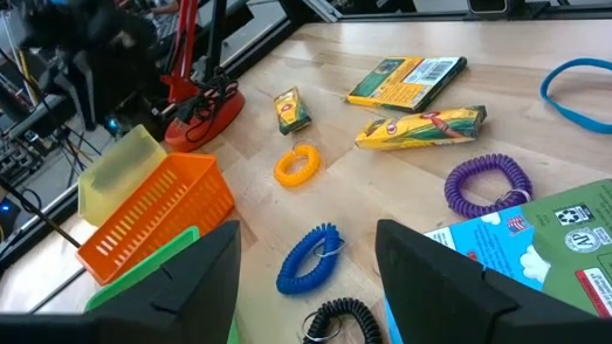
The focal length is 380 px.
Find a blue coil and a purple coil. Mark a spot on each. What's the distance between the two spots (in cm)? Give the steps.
Blue coil: pixel (291, 284), depth: about 26.4 cm
Purple coil: pixel (495, 162), depth: about 24.3 cm
Gap in the image plane: about 15.6 cm
Depth gap = 26.4 - 24.3 = 2.1 cm
Distance = sqrt(gap in the image plane^2 + depth gap^2) = sqrt(15.6^2 + 2.1^2) = 15.7 cm
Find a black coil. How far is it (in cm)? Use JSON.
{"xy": [346, 305], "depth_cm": 22.7}
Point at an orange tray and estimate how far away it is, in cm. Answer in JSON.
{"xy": [183, 199], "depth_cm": 34.8}
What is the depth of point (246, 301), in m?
0.29
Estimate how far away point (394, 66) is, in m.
0.40
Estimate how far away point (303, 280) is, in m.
0.26
